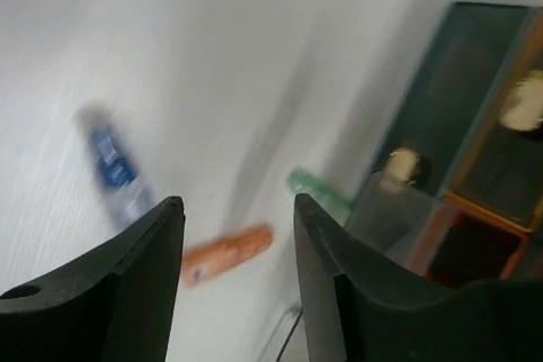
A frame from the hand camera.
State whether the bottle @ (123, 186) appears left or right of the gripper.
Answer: left
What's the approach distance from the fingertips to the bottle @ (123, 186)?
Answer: approx. 3.9 in
